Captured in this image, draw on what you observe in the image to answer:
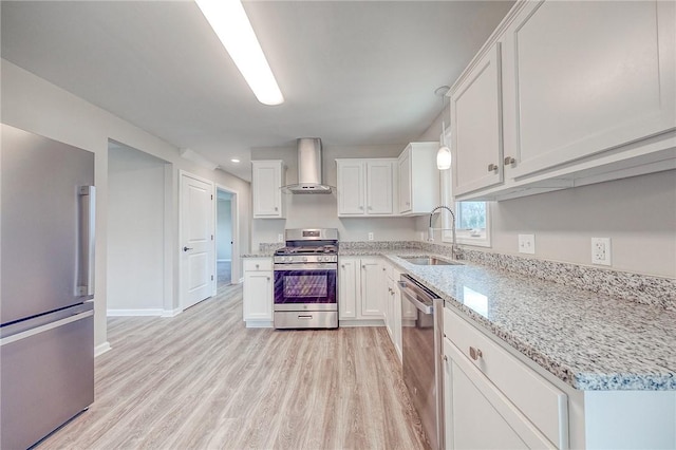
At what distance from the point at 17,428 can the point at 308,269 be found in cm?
230

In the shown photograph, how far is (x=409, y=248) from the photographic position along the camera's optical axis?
3775mm

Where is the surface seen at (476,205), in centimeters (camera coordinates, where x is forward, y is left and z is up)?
(232, -119, 17)

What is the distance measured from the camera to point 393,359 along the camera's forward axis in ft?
8.06

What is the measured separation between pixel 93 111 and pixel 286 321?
2936mm

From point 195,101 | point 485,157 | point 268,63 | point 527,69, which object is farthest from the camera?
point 195,101

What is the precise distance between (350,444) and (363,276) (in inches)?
73.7

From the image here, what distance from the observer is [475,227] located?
7.55 ft

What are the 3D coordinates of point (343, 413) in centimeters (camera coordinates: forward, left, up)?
(176, -4, -123)

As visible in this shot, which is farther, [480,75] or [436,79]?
[436,79]

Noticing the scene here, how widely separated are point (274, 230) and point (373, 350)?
2.11m

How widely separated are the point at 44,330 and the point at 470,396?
7.16ft

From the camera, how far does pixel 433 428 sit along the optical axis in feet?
4.27

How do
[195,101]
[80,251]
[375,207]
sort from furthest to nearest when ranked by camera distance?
[375,207]
[195,101]
[80,251]

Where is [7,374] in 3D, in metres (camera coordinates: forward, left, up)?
(1.36, 1.66, -0.75)

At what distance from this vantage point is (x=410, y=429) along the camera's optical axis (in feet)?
5.30

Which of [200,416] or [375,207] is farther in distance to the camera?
[375,207]

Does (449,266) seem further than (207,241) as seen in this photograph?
No

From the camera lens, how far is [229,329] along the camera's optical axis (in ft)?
10.9

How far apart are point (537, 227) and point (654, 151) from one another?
888 mm

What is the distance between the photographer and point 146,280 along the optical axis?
12.6ft

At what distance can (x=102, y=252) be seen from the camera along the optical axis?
8.80 feet

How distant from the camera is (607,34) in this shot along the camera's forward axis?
0.77 m
